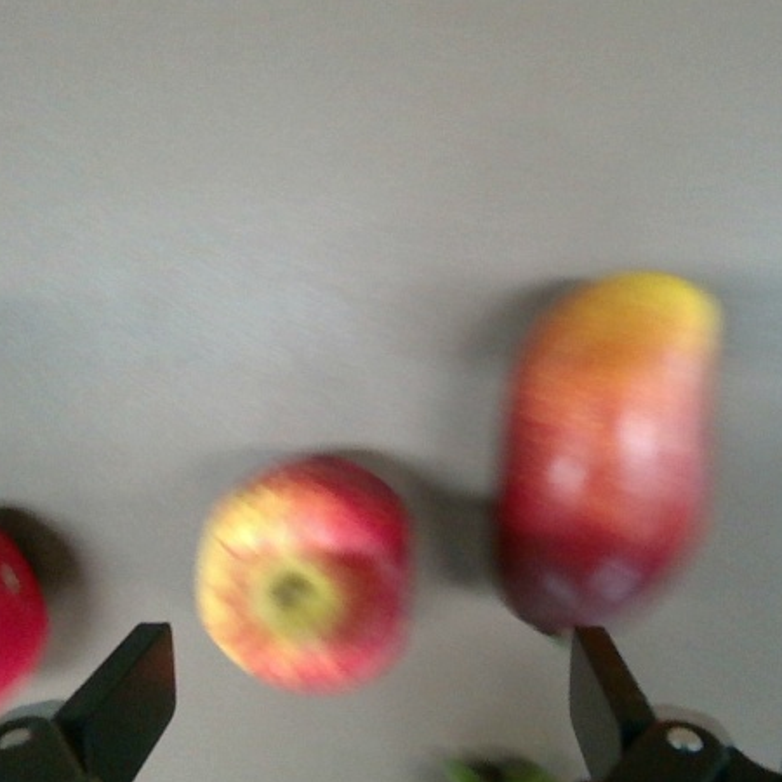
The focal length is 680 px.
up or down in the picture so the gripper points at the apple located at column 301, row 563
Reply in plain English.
Going by the hand-eye camera, the hand must shift toward the apple located at column 301, row 563 up.
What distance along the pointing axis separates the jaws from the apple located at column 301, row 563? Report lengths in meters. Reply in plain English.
Along the gripper's pointing direction, the apple located at column 301, row 563 lies ahead of the fingertips by 0.036 m.
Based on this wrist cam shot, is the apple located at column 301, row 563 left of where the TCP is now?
Yes.
